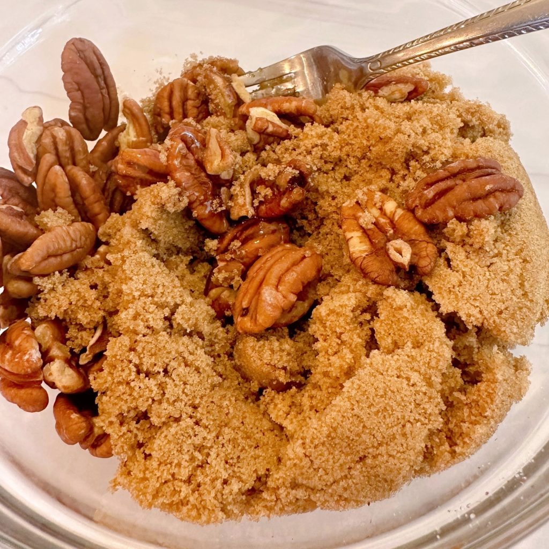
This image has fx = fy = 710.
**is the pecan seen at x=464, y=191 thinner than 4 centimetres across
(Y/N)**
Y

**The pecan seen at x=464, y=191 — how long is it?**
3.1 centimetres

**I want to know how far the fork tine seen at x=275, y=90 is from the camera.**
23.3 centimetres

